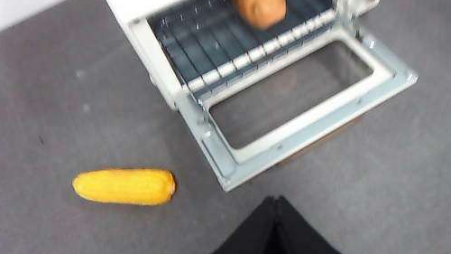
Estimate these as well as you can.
How wide does the hand have to open to take the elongated yellow vegetable? Report lengths in centimetres. Digits only. 4.2
Give the 3D distance separating the elongated yellow vegetable at (115, 185) and the oven at (256, 94). Report lengths in centimetres. Digits only. 23.2
How long is the elongated yellow vegetable physically? Report lengths in centimetres. Digits only. 13.4
